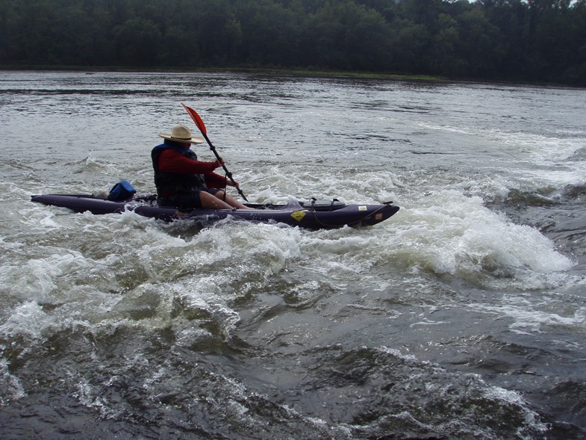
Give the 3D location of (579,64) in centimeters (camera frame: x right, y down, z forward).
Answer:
(3889, -2107, 6869)

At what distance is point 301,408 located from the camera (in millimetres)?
3541

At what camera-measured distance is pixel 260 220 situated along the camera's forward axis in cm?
711

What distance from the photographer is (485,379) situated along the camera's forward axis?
12.5 feet

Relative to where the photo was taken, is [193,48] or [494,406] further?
[193,48]

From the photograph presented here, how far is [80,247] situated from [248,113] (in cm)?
1471

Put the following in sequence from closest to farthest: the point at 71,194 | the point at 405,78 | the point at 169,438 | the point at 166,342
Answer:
the point at 169,438, the point at 166,342, the point at 71,194, the point at 405,78

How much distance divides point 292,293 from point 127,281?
1795mm

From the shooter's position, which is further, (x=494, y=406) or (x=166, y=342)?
(x=166, y=342)

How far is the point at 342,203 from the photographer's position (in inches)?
290

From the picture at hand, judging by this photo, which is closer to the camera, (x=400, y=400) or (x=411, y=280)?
(x=400, y=400)

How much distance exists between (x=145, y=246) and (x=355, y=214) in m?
2.88

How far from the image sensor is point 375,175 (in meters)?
10.6

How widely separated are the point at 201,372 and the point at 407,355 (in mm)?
1647

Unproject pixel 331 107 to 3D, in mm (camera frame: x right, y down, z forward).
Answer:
(1779, -5267, 23656)

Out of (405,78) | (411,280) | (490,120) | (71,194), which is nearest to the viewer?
(411,280)

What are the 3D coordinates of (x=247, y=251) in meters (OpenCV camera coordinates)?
(-0.56, 0.38, 6.21)

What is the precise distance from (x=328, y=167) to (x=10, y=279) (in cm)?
751

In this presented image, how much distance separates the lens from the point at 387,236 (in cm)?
679

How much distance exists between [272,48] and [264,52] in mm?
1511

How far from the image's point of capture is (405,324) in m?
4.61

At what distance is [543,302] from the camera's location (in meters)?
4.92

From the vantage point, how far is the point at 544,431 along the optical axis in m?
3.32
